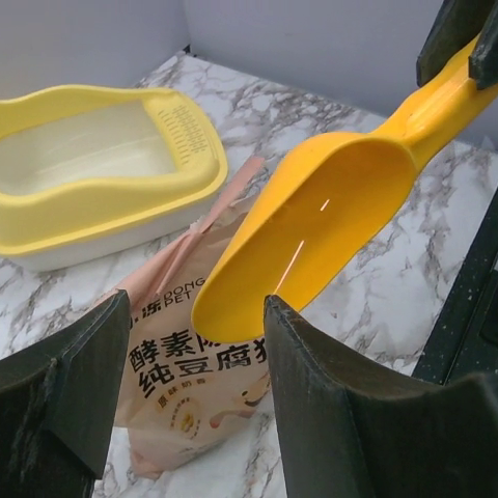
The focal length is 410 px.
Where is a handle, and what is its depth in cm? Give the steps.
Position in the image: (437, 111)
Edge pixels: (426, 85), (465, 126)
Size in the image = sqrt((465 - 426)**2 + (126 - 85)**2) = 57 px
Physical size ~ 2.5 cm
Depth = focal length * physical size / size in the image = 410 * 2.5 / 57 = 18.0 cm
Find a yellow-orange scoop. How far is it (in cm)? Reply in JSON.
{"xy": [340, 186], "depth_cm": 18.7}
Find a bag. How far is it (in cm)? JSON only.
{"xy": [193, 389], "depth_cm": 33.0}
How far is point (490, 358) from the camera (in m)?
0.470
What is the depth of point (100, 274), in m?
0.586
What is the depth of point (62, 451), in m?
0.086
